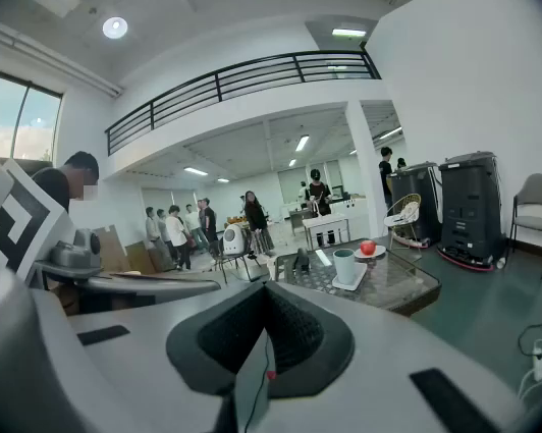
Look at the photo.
What's the distance between the cup at (344, 265) and the spot at (184, 82) (metres)? Round it. Answer in JSON. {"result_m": 3.8}
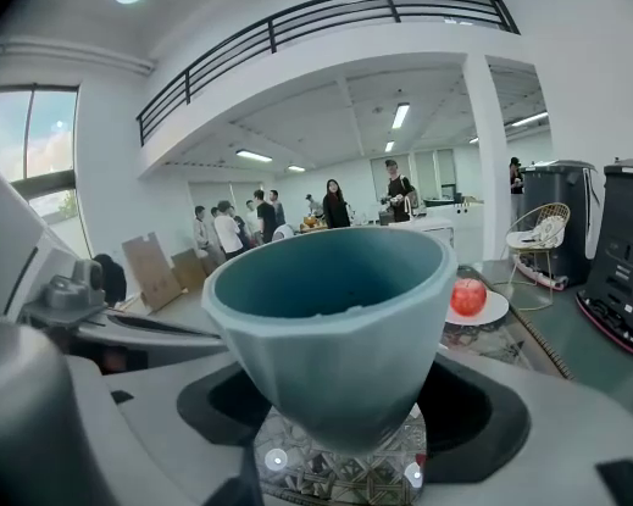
What's the distance between the white plate at (490, 311) and the spot at (278, 137) (metres)? Round it. Answer in JSON. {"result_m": 4.4}
